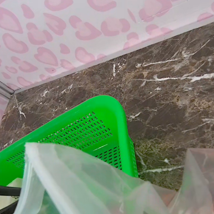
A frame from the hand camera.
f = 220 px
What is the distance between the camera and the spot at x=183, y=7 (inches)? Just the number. 18.4
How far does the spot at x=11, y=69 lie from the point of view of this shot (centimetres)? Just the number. 78.4
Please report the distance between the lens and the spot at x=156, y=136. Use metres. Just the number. 0.390
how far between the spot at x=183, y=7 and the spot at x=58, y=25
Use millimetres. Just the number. 308
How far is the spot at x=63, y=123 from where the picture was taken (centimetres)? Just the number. 42.4
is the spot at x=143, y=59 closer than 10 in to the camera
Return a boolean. False
